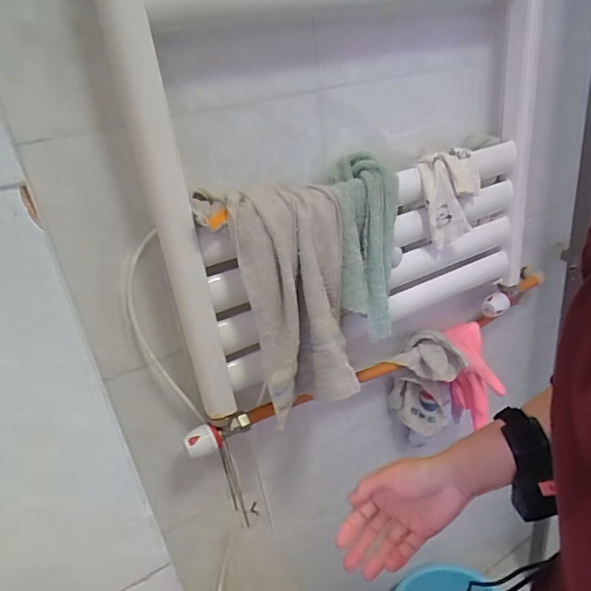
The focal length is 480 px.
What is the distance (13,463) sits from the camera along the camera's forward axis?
0.928 ft

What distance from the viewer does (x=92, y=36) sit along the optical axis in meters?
0.512

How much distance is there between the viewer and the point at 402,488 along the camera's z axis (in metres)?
0.486

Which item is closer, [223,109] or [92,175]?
[92,175]

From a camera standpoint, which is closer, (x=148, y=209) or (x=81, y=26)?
(x=81, y=26)

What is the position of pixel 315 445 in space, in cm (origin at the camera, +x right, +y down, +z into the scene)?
(3.6, 27.3, 86.7)

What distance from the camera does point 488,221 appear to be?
0.829 meters

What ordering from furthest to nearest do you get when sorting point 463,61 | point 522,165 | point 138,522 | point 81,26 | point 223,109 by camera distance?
point 522,165 > point 463,61 > point 223,109 > point 81,26 > point 138,522

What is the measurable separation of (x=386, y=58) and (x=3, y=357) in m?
0.647

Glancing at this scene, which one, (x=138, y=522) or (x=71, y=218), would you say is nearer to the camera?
(x=138, y=522)

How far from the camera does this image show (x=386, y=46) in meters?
0.687

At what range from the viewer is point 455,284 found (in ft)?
2.745

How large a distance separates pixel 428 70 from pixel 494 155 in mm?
178

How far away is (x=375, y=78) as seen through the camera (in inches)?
27.79

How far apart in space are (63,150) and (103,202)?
68 millimetres

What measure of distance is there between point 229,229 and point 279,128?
176 mm

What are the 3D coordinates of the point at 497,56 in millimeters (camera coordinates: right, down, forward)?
(320, -377, 757)

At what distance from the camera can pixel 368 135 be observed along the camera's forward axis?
2.380 ft

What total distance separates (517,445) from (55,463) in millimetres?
405

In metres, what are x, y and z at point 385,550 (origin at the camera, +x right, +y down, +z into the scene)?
(0.098, 0.278, 0.517)

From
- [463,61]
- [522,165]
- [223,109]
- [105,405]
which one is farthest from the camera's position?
[522,165]

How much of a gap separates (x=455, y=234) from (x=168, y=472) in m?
0.576

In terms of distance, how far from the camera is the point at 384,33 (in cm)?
67.8
